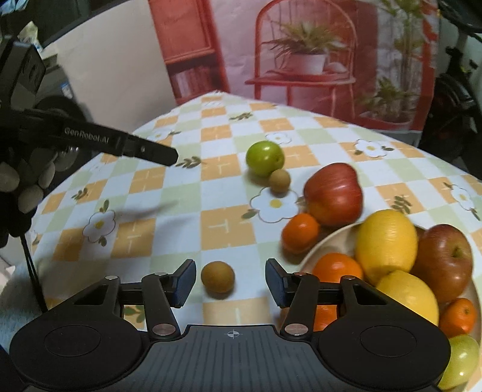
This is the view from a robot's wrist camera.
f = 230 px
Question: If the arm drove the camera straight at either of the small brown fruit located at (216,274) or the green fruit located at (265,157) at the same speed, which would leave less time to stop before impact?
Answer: the small brown fruit

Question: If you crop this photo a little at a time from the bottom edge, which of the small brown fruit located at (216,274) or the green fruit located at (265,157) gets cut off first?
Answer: the small brown fruit

